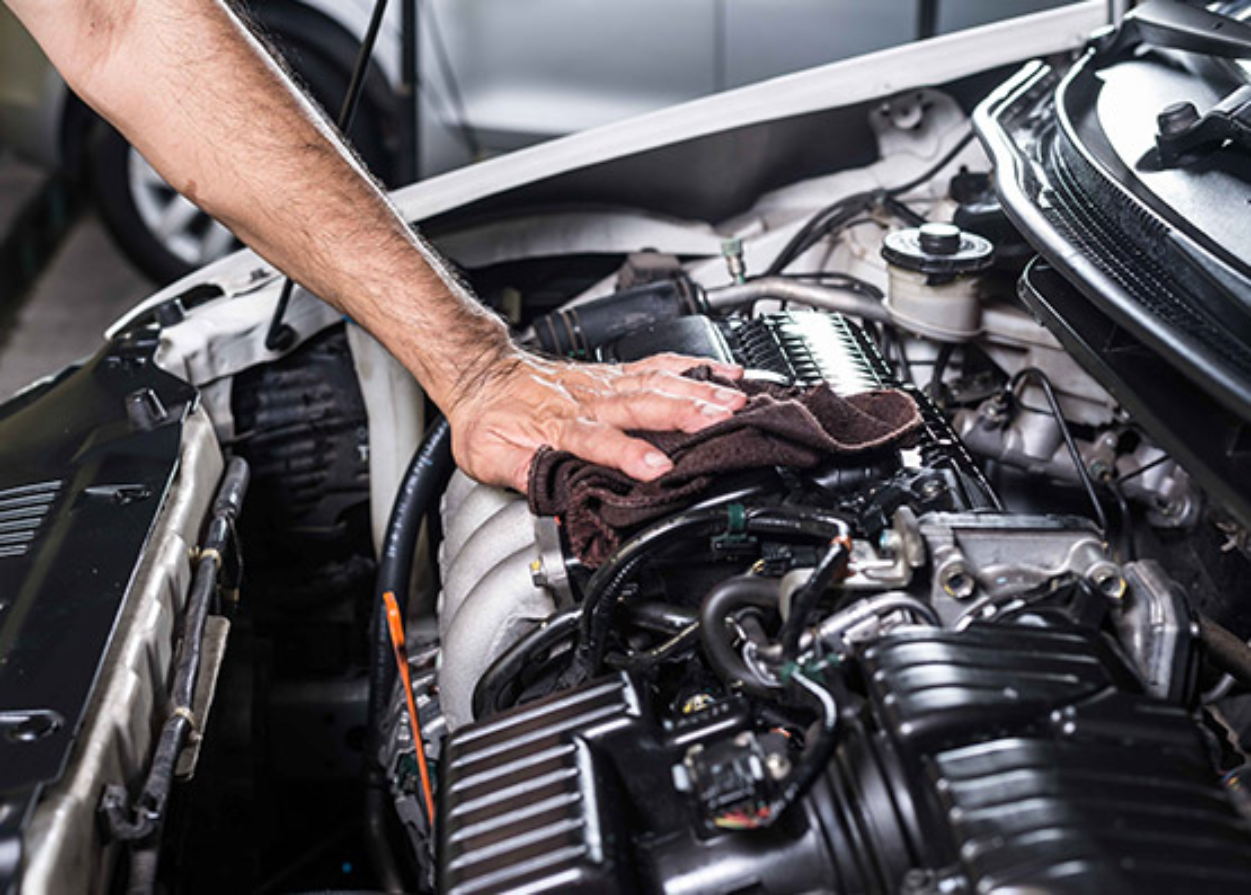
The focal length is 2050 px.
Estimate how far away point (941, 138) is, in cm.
159.8
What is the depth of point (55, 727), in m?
1.057
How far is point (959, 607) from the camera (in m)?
1.108
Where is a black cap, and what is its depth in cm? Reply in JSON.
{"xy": [938, 249], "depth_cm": 139.2}
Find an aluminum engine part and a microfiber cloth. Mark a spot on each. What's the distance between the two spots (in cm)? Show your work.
Aluminum engine part: pixel (483, 587), depth ≈ 125.9 cm
Microfiber cloth: pixel (713, 454), depth ≈ 117.7 cm
Difference across the image ≈ 16.0 cm
Depth difference = 125.9 - 117.7 = 8.2 cm
Total distance = √(difference across the image² + depth difference²) = √(16.0² + 8.2²) = 18.0 cm
